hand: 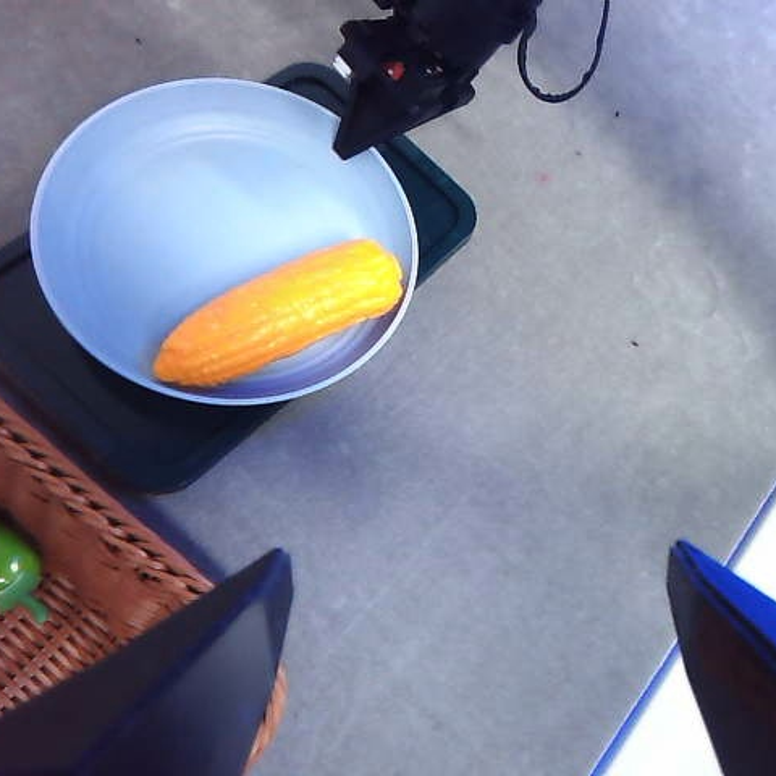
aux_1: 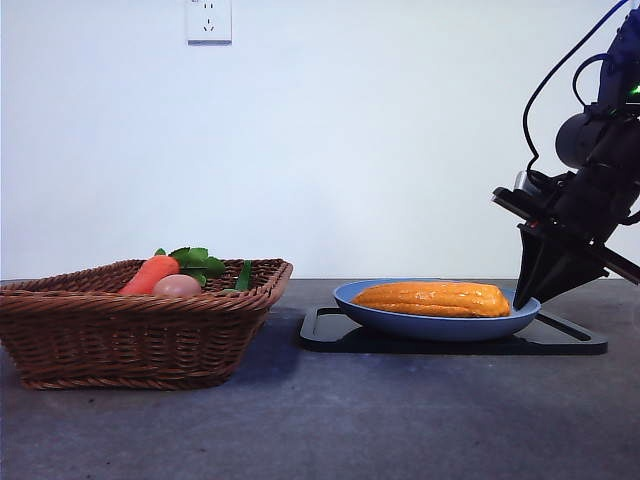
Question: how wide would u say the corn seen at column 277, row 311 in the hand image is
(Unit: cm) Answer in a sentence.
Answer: The estimated width of the corn seen at column 277, row 311 in the hand image is 4.7 cm.

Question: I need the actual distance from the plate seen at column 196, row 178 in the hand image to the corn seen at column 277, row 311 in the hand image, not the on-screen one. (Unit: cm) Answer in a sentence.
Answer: distance from the plate seen at column 196, row 178 in the hand image to the corn seen at column 277, row 311 in the hand image is roughly 12.1 cm

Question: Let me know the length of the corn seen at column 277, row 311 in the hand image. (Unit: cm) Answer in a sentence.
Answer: Physically, the corn seen at column 277, row 311 in the hand image is about 14.4 cm in length.

